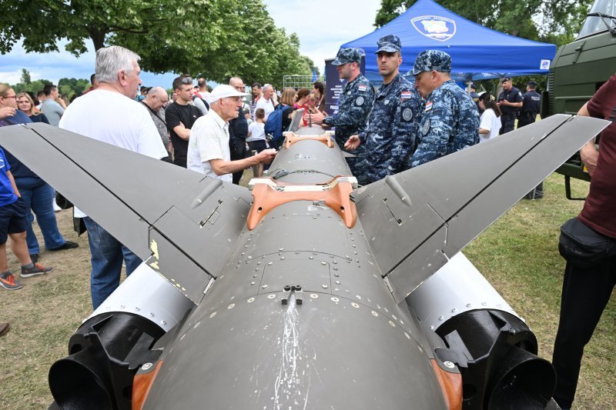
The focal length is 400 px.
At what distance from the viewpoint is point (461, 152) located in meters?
2.21

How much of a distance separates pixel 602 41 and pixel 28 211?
20.8 feet

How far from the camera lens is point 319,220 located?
1991mm

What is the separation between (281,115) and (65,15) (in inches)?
287

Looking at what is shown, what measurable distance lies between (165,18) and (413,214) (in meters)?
13.1

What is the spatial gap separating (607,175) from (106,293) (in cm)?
332

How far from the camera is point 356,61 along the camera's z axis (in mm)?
4730

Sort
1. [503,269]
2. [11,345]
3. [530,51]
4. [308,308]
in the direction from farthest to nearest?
[530,51], [503,269], [11,345], [308,308]

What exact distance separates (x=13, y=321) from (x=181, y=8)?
11269 millimetres

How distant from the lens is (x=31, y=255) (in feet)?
16.7

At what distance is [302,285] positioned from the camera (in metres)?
1.46

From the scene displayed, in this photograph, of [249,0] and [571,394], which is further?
[249,0]

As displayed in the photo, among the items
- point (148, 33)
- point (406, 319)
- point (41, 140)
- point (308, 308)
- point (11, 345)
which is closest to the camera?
point (308, 308)

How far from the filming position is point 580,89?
3.81 meters

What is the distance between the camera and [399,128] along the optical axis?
3977 millimetres

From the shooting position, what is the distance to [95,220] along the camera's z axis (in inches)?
73.1

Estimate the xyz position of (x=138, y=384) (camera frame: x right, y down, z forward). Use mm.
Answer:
(-607, 644, 1428)

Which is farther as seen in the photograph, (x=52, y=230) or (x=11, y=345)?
(x=52, y=230)

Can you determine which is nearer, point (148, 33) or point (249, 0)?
point (148, 33)

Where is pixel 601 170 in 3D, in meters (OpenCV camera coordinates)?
(1.53, -0.18, 2.07)

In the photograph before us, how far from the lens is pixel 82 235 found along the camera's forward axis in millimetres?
6199

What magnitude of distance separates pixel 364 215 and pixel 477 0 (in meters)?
34.8

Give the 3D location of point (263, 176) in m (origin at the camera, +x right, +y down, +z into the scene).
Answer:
(-0.31, -0.20, 2.82)
